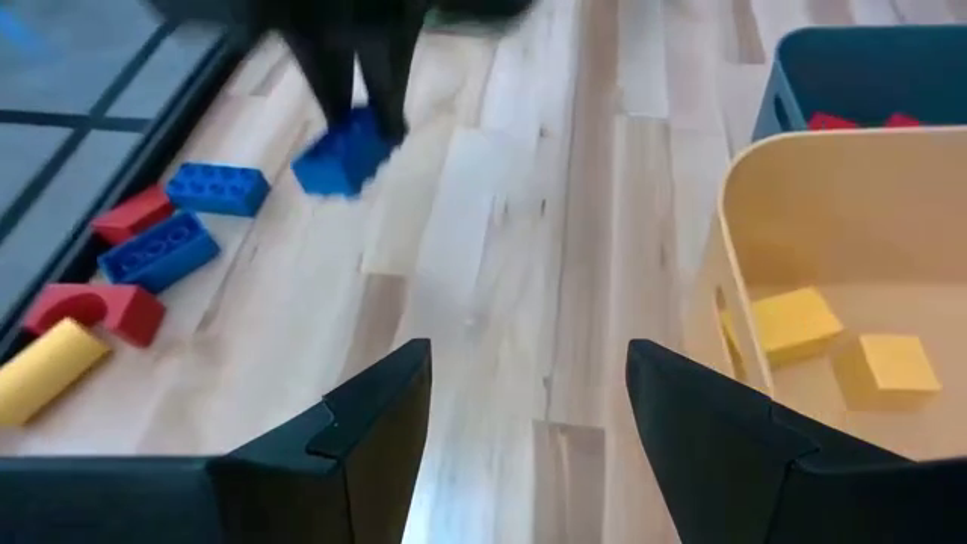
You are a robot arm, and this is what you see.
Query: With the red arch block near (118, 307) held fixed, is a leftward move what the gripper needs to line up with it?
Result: yes
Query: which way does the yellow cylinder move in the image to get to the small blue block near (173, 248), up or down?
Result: up
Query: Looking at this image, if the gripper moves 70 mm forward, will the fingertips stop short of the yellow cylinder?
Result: yes
